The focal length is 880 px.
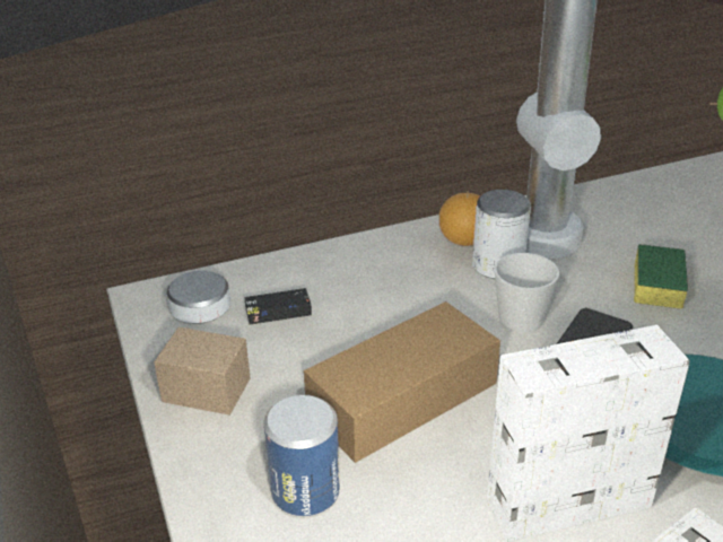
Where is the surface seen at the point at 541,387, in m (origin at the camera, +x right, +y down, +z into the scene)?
(0.159, 0.103, 0.783)

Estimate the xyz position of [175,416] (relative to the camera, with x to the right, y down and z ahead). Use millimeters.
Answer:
(-222, 173, 1044)

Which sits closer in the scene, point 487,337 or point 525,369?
point 525,369

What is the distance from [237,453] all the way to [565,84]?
2.078 ft

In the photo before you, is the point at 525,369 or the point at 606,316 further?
the point at 606,316

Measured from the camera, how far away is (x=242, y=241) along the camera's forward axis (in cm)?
253.6

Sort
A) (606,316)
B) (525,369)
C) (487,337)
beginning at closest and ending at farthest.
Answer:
(525,369), (487,337), (606,316)

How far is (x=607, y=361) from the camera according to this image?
2.660ft

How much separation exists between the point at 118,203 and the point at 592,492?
2129 mm

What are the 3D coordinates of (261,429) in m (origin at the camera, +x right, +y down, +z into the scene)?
(-0.117, 0.185, 1.025)

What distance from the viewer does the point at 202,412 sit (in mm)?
1049

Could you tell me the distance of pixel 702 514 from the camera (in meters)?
0.919

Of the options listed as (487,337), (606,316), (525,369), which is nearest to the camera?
(525,369)

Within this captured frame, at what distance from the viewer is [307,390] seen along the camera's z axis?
1014 millimetres

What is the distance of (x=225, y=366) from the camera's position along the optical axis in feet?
3.337

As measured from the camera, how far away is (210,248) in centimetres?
250.4

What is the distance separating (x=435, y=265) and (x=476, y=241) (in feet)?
0.249

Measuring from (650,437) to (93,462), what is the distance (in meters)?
1.316

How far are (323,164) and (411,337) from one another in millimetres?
1920

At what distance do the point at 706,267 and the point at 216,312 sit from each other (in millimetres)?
701

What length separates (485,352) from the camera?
1037 mm

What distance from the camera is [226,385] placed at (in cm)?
101.7
